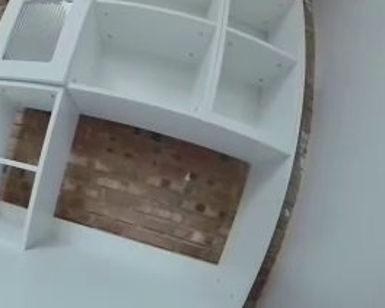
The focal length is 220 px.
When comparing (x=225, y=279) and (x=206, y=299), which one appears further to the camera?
(x=225, y=279)

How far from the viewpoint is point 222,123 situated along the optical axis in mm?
663

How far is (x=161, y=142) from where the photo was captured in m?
0.922

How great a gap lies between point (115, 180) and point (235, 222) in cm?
49.9

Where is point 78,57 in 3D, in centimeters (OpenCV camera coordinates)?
(-31.1, -30.9, 60.6)

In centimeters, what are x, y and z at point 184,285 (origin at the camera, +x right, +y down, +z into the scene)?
(0.2, 42.8, 67.5)

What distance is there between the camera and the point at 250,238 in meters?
0.749

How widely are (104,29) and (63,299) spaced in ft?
2.896

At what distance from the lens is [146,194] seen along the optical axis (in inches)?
34.50

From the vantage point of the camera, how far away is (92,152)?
0.836 m

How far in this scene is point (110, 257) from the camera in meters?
0.669

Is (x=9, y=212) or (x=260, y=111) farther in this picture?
(x=260, y=111)

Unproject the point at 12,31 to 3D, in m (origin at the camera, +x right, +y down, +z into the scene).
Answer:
(-0.506, -0.440, 0.534)

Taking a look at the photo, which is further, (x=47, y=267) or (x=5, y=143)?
(x=5, y=143)

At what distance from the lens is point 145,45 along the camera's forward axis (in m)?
0.852

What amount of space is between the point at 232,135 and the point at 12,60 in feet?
2.269

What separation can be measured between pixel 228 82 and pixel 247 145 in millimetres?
336

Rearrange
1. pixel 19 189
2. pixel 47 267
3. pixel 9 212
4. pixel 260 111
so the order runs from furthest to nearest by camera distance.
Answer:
pixel 260 111, pixel 19 189, pixel 9 212, pixel 47 267

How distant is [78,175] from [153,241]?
0.419 meters

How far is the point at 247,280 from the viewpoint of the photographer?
0.655m

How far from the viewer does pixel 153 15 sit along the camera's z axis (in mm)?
696

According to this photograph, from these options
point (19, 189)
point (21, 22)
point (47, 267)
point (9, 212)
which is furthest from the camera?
point (19, 189)

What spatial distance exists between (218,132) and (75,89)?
0.431 m
